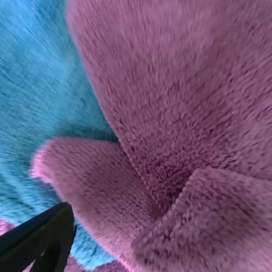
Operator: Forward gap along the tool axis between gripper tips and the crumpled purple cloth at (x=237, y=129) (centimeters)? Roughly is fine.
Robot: about 5 centimeters
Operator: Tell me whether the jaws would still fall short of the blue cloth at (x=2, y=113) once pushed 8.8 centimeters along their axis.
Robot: no
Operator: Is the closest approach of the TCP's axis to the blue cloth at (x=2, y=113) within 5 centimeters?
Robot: no
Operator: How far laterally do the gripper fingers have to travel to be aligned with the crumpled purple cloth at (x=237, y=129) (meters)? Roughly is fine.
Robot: 0.03 meters to the right
